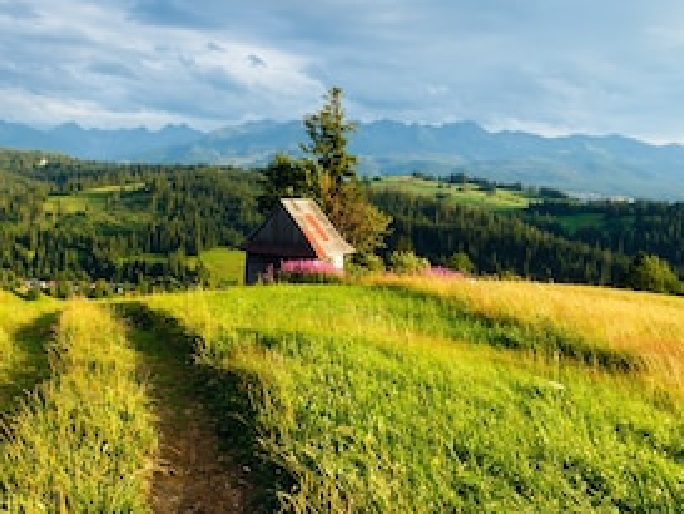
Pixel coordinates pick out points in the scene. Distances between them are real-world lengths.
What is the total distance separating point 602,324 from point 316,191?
41331 millimetres

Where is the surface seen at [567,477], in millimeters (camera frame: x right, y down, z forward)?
(2155, 2206, 6951)

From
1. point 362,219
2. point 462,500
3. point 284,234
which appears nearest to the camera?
point 462,500

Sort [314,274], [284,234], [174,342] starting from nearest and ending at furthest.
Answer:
[174,342]
[314,274]
[284,234]

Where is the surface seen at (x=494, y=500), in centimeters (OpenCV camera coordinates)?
(130, 221, 620)

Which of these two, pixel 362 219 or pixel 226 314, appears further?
pixel 362 219

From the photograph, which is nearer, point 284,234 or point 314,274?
point 314,274

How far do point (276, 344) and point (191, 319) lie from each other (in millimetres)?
4414

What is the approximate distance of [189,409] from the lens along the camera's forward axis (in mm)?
9818

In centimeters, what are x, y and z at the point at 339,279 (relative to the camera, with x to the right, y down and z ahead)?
(-43, 106, 3002)

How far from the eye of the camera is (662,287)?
7518 cm

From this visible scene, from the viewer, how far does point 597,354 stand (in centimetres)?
1404

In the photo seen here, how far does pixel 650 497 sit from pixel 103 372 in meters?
7.77

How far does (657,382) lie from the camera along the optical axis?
11.4 m

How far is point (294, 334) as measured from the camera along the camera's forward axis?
44.5 ft

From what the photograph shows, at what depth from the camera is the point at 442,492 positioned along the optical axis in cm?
623

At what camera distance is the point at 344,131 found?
56585 millimetres

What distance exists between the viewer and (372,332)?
48.2ft

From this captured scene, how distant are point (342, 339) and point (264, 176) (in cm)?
4664

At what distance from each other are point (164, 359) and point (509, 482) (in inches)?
329

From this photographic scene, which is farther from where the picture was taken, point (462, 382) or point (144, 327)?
point (144, 327)

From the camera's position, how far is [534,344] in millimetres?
15074

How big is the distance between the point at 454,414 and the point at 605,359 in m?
6.43
